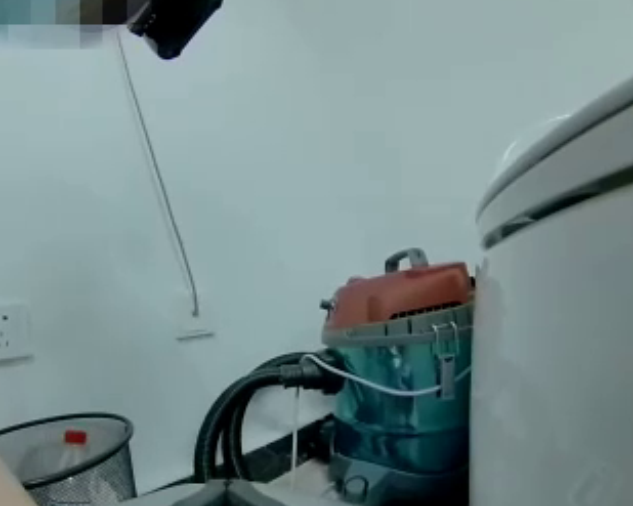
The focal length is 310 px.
> Which is further off, pixel (x=7, y=146) or pixel (x=95, y=439)? Reply in plain English.
Pixel (x=7, y=146) is the farther one.
> Can you tell how far pixel (x=191, y=105) is from the camera? Reply in plain English.
I'd estimate 687 millimetres.
> Depth-wise, which is further back, pixel (x=164, y=140) or pixel (x=209, y=37)? Reply in plain English.
It's pixel (x=209, y=37).
> Compute the norm of the vector from pixel (x=95, y=439) to pixel (x=191, y=105). Reply in plain English.
Around 726 millimetres.
> I'd like the distance from the camera to pixel (x=449, y=279). Reply in plain English.
Its depth is about 563 millimetres.
> What is the true 3D distance from pixel (x=164, y=140) to pixel (x=209, y=37)? Reply in plain English.
About 424 millimetres.
